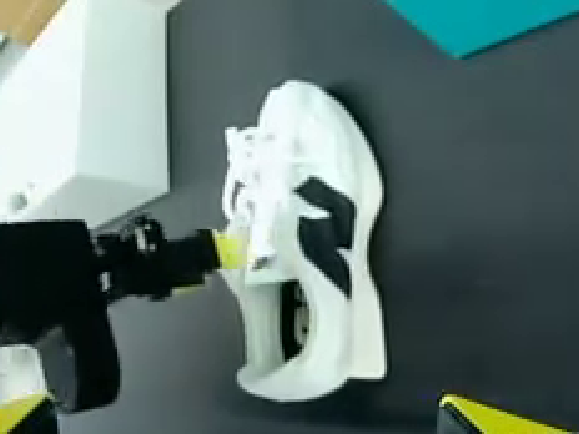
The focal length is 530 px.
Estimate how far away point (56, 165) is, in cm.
63.6
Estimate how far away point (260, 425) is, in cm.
51.7
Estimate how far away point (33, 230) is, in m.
0.29
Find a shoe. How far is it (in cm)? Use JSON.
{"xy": [310, 268], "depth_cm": 40.5}
